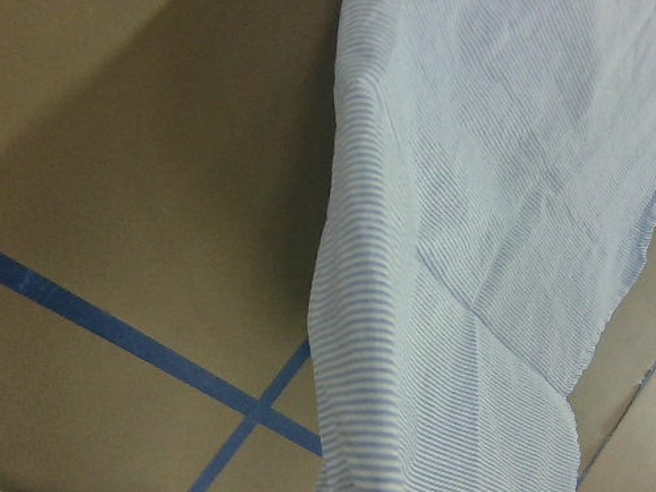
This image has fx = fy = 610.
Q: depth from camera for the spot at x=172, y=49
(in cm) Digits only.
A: 24.4
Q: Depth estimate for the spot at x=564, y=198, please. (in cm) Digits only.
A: 40.9
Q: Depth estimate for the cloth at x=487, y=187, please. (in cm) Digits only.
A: 35.4
